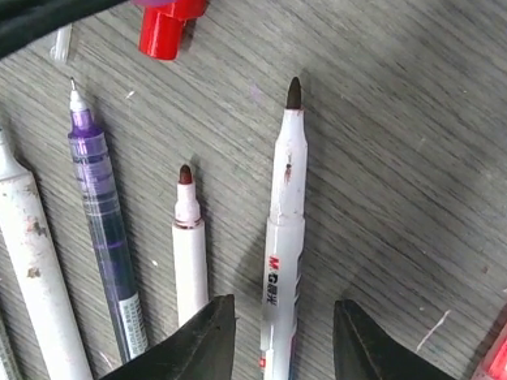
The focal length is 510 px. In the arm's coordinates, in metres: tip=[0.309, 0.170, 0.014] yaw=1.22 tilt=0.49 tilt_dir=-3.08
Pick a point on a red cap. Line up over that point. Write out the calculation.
Red cap: pixel (162, 26)
Where the gripper would land: (282, 309)
Offset right in the picture ≈ -0.026 m
Offset up in the picture ≈ 0.076 m
Picture right, in the arm's axes = (cos(yaw), sin(yaw)) = (cos(1.22), sin(1.22)) = (0.344, 0.939)
Picture up, in the arm's axes = (-sin(yaw), cos(yaw)) = (-0.939, 0.344)
Move = offset right × picture right + offset up × picture up = -0.026 × (0.344, 0.939) + 0.076 × (-0.939, 0.344) = (-0.080, 0.002) m
Goal = tip + move = (0.309, 0.170) + (-0.080, 0.002) = (0.229, 0.172) m
Length of the move = √((-0.080)² + 0.002²) = 0.080 m
Lined up before the move (within 0.02 m)? 0.080 ≥ 0.02, so no
